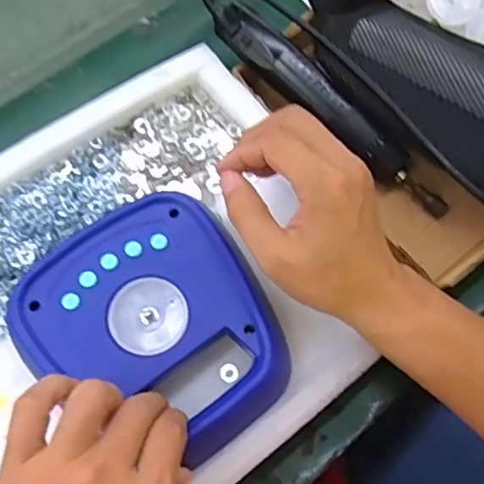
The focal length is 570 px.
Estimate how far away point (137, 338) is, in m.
0.369
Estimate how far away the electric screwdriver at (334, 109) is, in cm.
47.6
